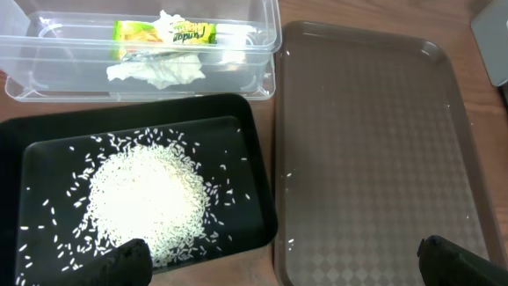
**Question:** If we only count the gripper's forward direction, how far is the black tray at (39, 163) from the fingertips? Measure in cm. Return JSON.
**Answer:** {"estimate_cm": 20.8}

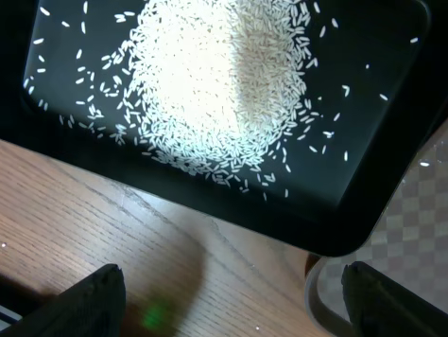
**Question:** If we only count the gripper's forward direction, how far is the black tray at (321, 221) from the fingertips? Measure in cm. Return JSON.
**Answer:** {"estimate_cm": 12.6}

